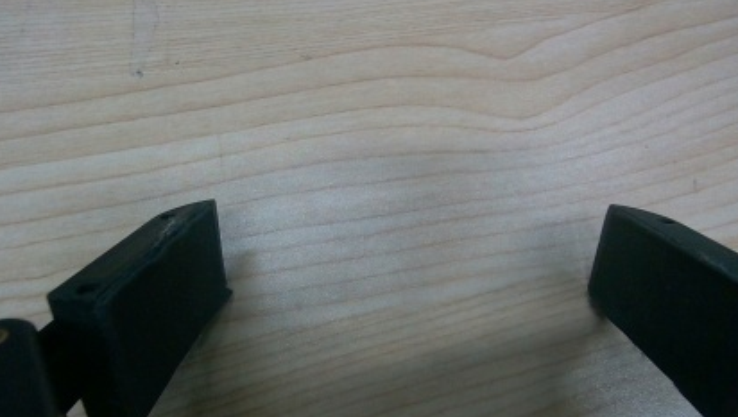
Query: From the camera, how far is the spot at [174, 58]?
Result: 0.129 metres
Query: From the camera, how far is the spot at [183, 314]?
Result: 0.070 metres
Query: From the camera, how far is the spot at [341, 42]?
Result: 0.132 metres
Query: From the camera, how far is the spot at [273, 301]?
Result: 0.096 metres
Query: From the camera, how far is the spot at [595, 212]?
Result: 0.106 metres
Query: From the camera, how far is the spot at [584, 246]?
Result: 0.102 metres
